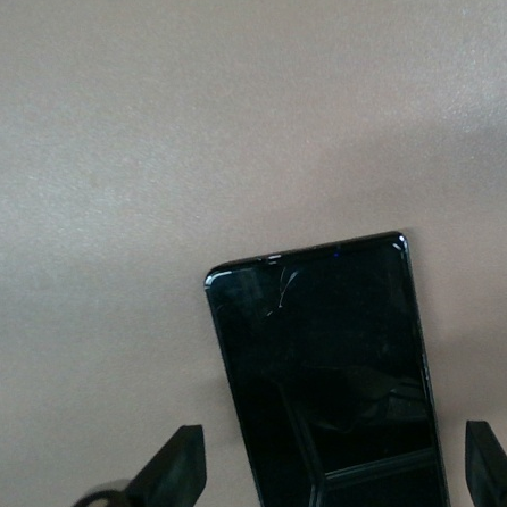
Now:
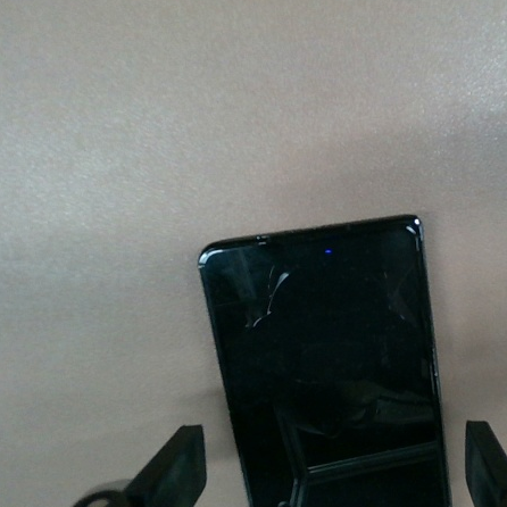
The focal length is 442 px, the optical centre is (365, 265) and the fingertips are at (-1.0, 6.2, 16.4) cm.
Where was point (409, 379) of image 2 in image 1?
[406, 381]
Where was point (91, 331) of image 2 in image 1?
[110, 350]
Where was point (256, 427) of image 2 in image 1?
[264, 434]
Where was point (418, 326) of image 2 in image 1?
[408, 334]
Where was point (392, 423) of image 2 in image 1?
[402, 421]
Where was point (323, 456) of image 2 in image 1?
[337, 462]
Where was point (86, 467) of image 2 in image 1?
[95, 467]
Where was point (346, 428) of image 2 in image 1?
[359, 424]
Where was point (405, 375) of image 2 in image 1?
[401, 377]
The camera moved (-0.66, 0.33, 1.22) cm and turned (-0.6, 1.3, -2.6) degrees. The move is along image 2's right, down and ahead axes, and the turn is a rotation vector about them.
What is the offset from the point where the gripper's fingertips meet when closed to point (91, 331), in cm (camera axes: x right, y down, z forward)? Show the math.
Same point in image 1: (110, 350)
Lens distortion: small
With the camera's turn undone = (110, 350) rotated by (0.6, -1.3, 2.6) degrees = (93, 334)
Disparity in y = 334 - 331 = 3 px, too small to triangulate
Estimated depth ~ 14.5 cm
Right of the camera = (x - centre x) * depth / focal length = (91 - 365) * 14.5 / 442 = -9.0 cm
Down from the camera = (y - centre y) * depth / focal length = (331 - 265) * 14.5 / 442 = 2.2 cm
From the fingertips = (right, down, depth) - fingertips = (-9.0, 2.2, 14.5) - (-1.0, 6.2, 16.4) = (-8.0, -4.0, -1.9) cm
If I closed now, would that point be between the fingertips? no
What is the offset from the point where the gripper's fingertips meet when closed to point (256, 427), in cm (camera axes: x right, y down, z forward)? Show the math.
Same point in image 1: (264, 434)
Lens distortion: small
With the camera's turn undone = (264, 434) rotated by (0.6, -1.3, 2.6) degrees = (246, 425)
Disparity in x = 246 - 256 = -10 px
Pixels from centre = 246 - 365 = -119 px
Depth = (focal length * move right - pixels from centre * move ahead) / disparity = (442 * (-0.66) - (-119) * 1.22) / (-10) = (-291.72 - (-145.18)) / (-10) = -146.54 / (-10) = 14.7 cm
Right of the camera = (x - centre x) * depth / focal length = (256 - 365) * 14.7 / 442 = -3.6 cm
Down from the camera = (y - centre y) * depth / focal length = (427 - 265) * 14.7 / 442 = 5.4 cm
From the fingertips = (right, down, depth) - fingertips = (-3.6, 5.4, 14.7) - (-1.0, 6.2, 16.4) = (-2.6, -0.8, -1.7) cm
If I closed now, would that point be between the fingertips? maybe
